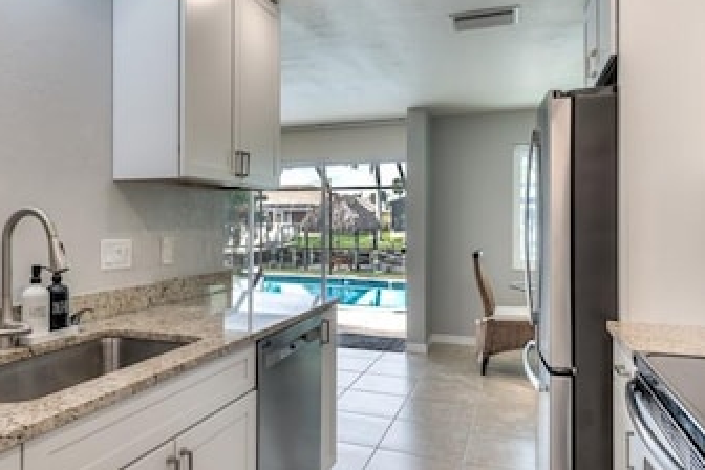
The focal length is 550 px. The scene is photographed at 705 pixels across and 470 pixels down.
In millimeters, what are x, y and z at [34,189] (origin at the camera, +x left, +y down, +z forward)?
(1067, -151, 1728)

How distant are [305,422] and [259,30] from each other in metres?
1.83

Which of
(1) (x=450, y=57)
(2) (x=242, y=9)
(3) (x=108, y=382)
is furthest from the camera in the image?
(1) (x=450, y=57)

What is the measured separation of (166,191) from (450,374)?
3214 mm

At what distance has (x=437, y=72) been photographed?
4.23 m

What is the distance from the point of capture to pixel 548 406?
229 centimetres

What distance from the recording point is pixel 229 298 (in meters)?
2.67

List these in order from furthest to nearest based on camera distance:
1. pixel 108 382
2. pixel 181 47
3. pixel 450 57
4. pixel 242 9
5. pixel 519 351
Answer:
pixel 519 351 → pixel 450 57 → pixel 242 9 → pixel 181 47 → pixel 108 382

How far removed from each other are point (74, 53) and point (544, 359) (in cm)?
216

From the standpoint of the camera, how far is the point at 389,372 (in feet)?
15.9

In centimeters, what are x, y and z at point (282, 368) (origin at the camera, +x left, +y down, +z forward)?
(28, 50, 208)

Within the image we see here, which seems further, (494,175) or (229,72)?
(494,175)

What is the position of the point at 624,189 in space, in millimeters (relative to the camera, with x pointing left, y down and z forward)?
(-988, -170, 2140)

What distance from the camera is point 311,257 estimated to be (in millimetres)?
6714

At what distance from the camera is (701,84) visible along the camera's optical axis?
2.07 m

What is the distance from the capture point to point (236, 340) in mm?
1721

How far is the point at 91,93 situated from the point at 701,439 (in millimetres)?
2094

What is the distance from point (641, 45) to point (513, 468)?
213 cm

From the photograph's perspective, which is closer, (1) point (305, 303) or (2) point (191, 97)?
(2) point (191, 97)

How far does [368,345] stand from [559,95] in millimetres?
4071

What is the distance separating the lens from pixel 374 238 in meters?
7.51

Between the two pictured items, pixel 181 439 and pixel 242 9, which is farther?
pixel 242 9

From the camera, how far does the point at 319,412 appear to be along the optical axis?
250 cm
